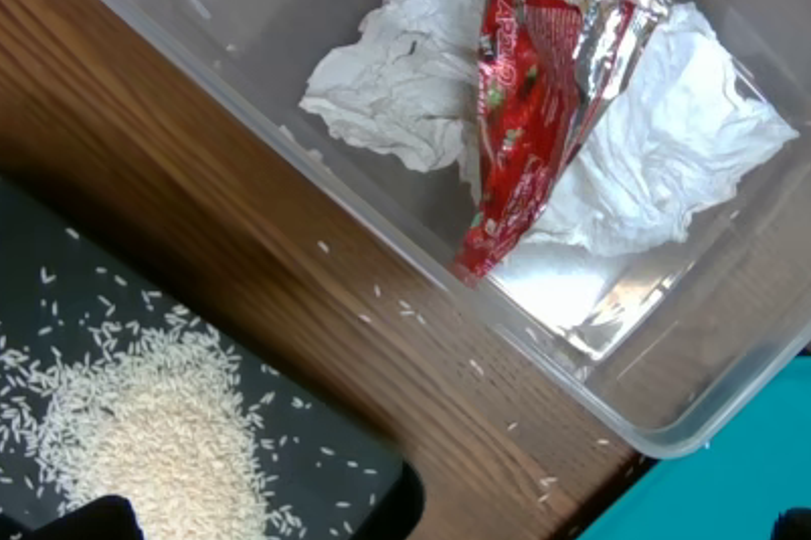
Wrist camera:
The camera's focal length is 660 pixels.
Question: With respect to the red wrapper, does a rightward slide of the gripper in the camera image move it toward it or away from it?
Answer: toward it

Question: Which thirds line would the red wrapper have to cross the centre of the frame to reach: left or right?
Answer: left

